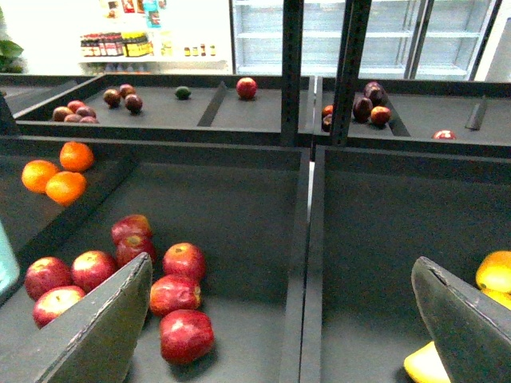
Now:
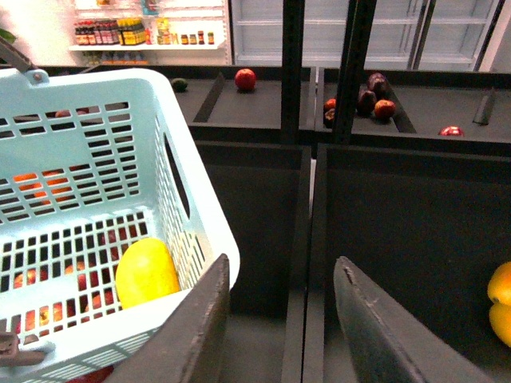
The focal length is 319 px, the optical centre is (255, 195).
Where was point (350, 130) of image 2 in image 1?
[346, 133]
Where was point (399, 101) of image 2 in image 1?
[394, 108]
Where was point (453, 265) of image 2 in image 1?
[445, 257]
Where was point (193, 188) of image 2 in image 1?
moved
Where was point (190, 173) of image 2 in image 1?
moved
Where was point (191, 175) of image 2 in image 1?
moved
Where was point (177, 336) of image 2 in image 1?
on the gripper
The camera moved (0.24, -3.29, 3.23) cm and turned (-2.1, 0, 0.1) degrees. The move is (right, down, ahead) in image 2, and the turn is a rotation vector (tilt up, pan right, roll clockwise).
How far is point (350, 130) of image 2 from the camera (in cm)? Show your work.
Same point in image 1: (346, 133)
Lens distortion: small
Without the rotation = (346, 133) rotated by (2.1, 0, -0.1) degrees = (347, 121)
Parallax in y = 121 − 130 = -9 px, too small to triangulate
Depth ≈ 81.0 cm
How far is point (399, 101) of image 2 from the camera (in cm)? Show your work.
Same point in image 1: (394, 108)
Lens distortion: small
Without the rotation = (394, 108) rotated by (2.1, 0, -0.1) degrees = (395, 95)
Parallax in y = 95 − 101 = -6 px, too small to triangulate
Depth ≈ 109.6 cm
